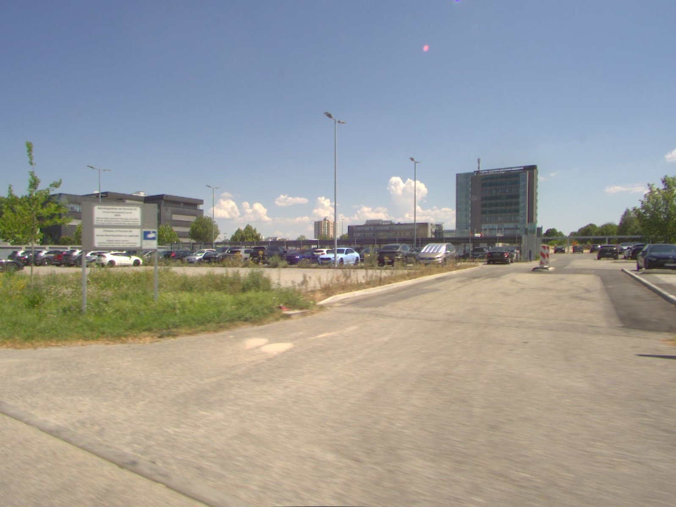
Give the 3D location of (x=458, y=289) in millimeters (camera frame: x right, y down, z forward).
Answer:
(4070, 1183, 14253)

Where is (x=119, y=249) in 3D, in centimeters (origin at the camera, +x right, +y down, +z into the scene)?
(-479, -10, 888)

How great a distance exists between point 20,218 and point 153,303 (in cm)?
692

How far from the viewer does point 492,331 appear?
7.36 metres

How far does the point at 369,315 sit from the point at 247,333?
2.95m

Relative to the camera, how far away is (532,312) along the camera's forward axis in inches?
365

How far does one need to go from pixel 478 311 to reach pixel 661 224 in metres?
47.4

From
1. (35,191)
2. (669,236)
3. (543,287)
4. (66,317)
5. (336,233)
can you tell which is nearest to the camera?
(66,317)

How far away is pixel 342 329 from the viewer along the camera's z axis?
7.68 metres

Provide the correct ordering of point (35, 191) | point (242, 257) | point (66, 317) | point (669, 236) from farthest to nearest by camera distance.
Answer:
point (669, 236)
point (242, 257)
point (35, 191)
point (66, 317)

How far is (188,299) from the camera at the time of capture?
8.95 meters

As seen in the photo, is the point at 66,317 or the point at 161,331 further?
the point at 66,317

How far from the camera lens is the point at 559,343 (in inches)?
256

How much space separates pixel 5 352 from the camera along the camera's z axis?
646cm

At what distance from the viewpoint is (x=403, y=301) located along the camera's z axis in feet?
36.6

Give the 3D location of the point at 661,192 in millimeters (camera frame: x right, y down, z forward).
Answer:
(36093, -6550, 48308)

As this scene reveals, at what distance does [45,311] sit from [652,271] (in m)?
24.7

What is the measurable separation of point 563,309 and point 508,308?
3.76 feet

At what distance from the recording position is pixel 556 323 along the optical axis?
321 inches

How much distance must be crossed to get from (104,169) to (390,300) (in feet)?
145

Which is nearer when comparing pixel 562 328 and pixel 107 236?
pixel 562 328

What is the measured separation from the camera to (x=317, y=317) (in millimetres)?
9021

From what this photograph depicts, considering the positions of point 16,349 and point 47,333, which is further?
point 47,333
